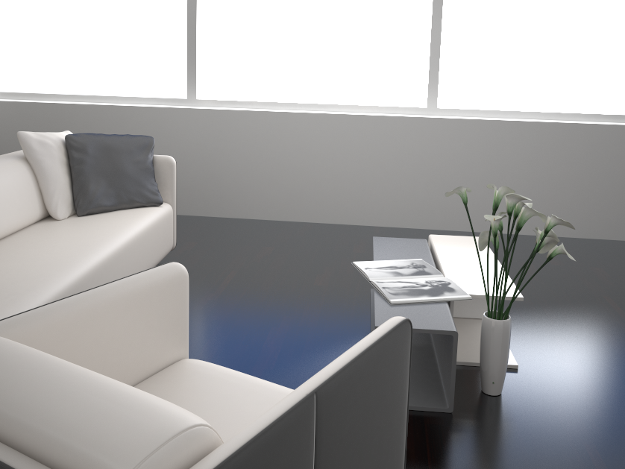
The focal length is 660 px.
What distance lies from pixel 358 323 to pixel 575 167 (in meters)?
2.54

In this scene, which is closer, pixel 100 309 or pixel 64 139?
pixel 100 309

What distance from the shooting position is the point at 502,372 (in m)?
2.59

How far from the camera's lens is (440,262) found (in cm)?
323

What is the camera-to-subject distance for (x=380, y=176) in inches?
200

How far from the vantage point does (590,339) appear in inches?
125

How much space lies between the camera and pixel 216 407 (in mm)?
1725

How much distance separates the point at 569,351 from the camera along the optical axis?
304 cm

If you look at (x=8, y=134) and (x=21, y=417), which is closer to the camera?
(x=21, y=417)

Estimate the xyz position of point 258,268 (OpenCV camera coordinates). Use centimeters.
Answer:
(-33, 20, 406)

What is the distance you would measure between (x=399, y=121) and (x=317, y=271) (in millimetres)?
1536

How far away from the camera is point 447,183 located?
502 centimetres

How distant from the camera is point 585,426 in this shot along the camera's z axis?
7.99 ft

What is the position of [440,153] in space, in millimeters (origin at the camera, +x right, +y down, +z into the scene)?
(975, -619, 4970)

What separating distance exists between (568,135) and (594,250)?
0.86 m

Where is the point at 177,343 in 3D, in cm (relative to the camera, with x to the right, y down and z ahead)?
(-39, 32, 197)

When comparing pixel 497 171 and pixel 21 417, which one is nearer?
pixel 21 417

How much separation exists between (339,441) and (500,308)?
1357mm

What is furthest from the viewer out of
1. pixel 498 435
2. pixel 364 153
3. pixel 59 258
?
pixel 364 153

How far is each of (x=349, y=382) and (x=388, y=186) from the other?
382 cm

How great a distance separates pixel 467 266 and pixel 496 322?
654mm

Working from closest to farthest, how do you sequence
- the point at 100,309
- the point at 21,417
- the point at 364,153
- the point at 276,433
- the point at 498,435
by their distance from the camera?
the point at 21,417 → the point at 276,433 → the point at 100,309 → the point at 498,435 → the point at 364,153

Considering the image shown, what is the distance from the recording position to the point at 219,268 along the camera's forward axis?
13.2ft
